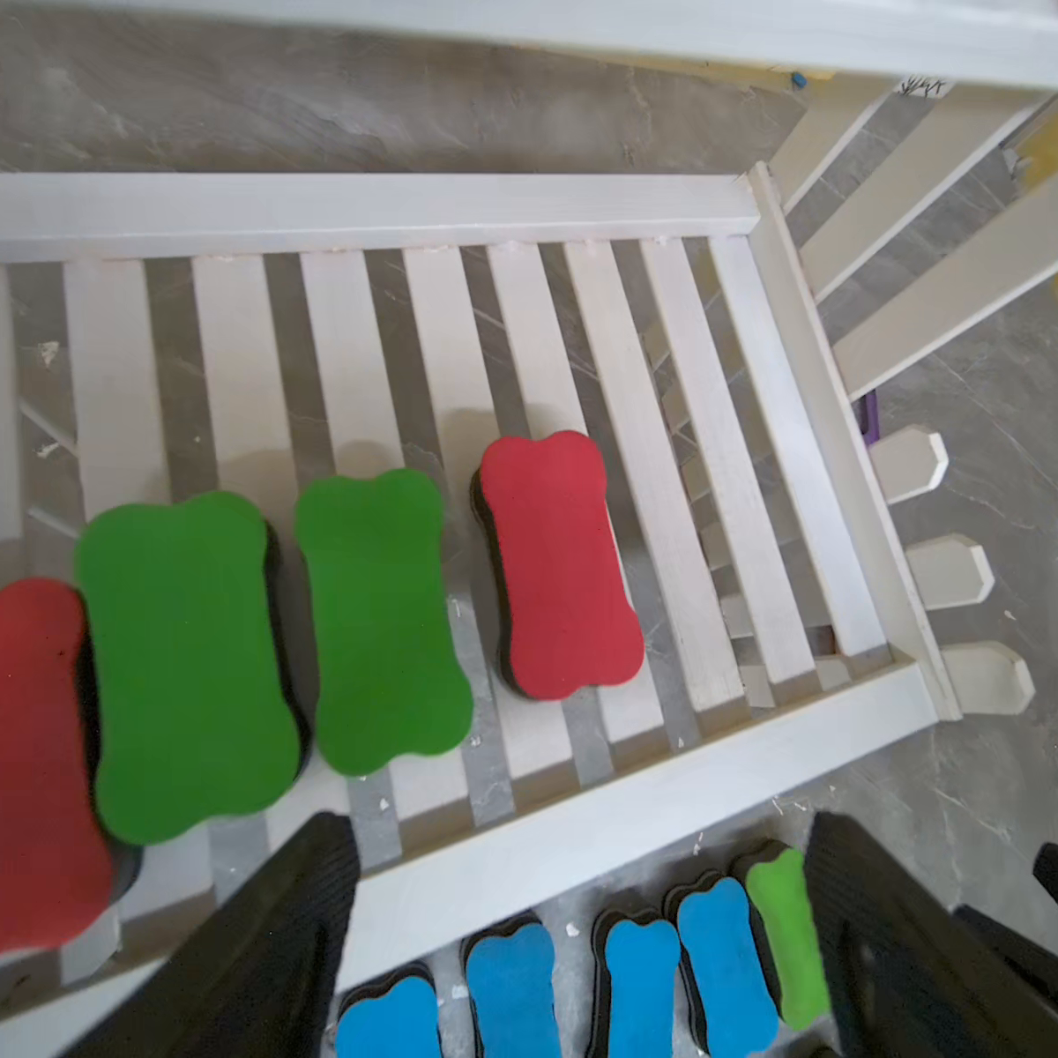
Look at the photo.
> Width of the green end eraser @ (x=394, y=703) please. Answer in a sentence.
It's about 3.2 cm across.
